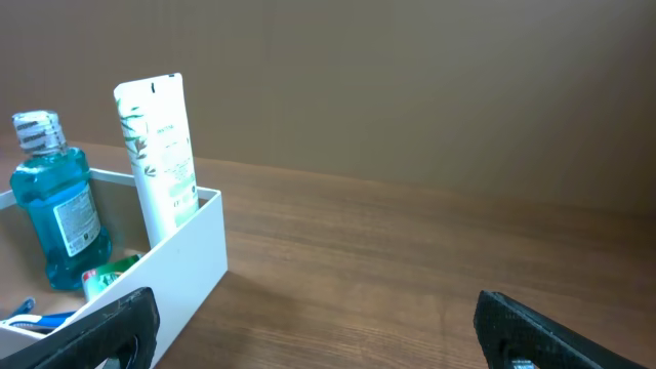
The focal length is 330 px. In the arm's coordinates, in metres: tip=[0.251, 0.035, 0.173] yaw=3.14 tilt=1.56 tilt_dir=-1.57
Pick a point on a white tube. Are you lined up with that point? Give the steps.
White tube: at (149, 97)
Going straight down, the gripper lands: below the image
Error right in the image ≈ -0.138 m
Error up in the image ≈ 0.188 m
Image right, in the arm's axes = (cos(yaw), sin(yaw)) = (cos(3.14), sin(3.14)) = (-1.000, 0.002)
Image up, in the arm's axes = (-sin(yaw), cos(yaw)) = (-0.002, -1.000)
Move = error right * image right + error up * image up = -0.138 * (-1.000, 0.002) + 0.188 * (-0.002, -1.000) = (0.138, -0.188) m
Goal = tip + move = (0.251, 0.035) + (0.138, -0.188) = (0.389, -0.153) m
Distance to move = sqrt(0.138^2 + (-0.188)^2) = 0.233 m
Lined up (within 0.02 m)? 0.233 >= 0.02, so no
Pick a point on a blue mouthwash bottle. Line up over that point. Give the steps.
Blue mouthwash bottle: at (48, 180)
Going straight down, the gripper lands: below the image
Error right in the image ≈ -0.239 m
Error up in the image ≈ 0.190 m
Image right, in the arm's axes = (cos(yaw), sin(yaw)) = (cos(3.14), sin(3.14)) = (-1.000, 0.002)
Image up, in the arm's axes = (-sin(yaw), cos(yaw)) = (-0.002, -1.000)
Move = error right * image right + error up * image up = -0.239 * (-1.000, 0.002) + 0.190 * (-0.002, -1.000) = (0.239, -0.190) m
Goal = tip + move = (0.251, 0.035) + (0.239, -0.190) = (0.490, -0.155) m
Distance to move = sqrt(0.239^2 + (-0.190)^2) = 0.305 m
Lined up before the move (within 0.02 m)? 0.305 >= 0.02, so no
